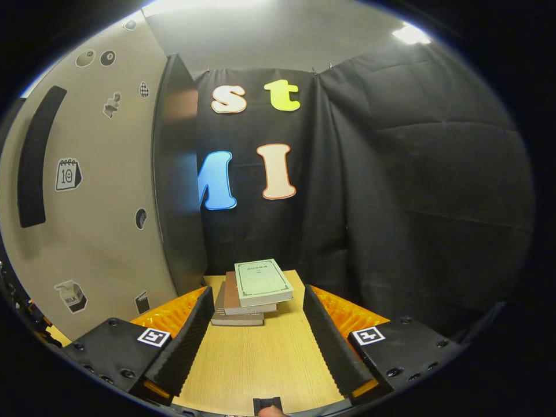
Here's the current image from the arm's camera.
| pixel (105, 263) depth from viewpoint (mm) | 163 |
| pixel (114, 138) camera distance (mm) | 185 |
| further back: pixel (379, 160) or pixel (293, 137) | pixel (293, 137) |
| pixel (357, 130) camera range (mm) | 747 |
